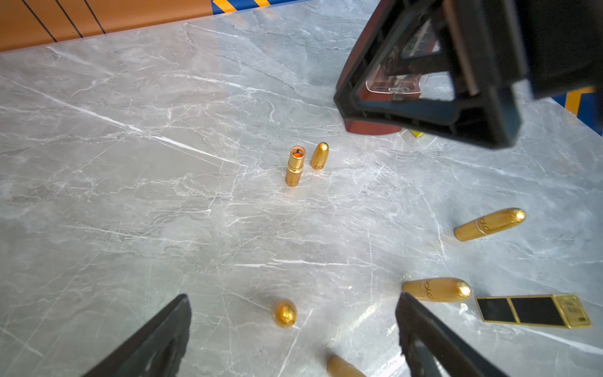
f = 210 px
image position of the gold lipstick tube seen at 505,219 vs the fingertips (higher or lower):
Higher.
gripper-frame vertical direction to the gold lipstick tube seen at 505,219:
Down.
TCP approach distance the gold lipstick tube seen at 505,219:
11.3 cm.
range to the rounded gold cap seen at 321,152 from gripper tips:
19.0 cm.
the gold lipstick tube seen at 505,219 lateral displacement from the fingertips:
Right: 21.3 cm.
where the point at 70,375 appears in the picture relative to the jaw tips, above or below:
Below.
